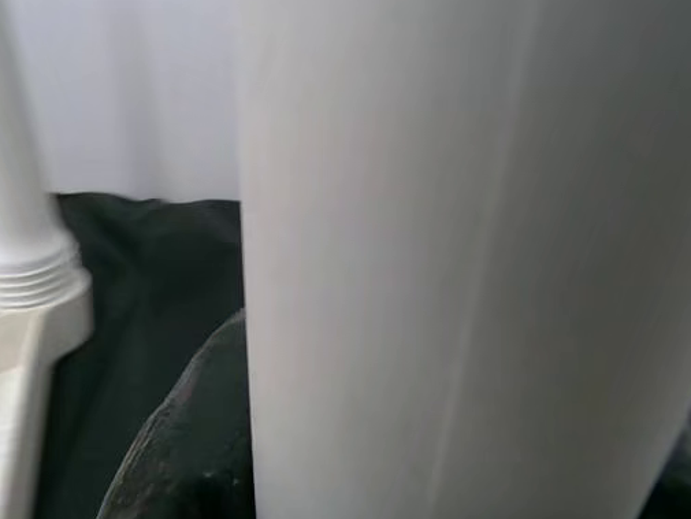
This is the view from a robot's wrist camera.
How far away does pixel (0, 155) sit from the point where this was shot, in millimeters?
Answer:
332 mm
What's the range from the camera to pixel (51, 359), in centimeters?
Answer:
36.7 cm
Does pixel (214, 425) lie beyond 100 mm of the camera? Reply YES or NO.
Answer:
NO
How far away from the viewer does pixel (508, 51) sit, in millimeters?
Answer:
42 mm
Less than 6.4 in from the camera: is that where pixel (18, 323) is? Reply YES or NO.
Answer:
NO
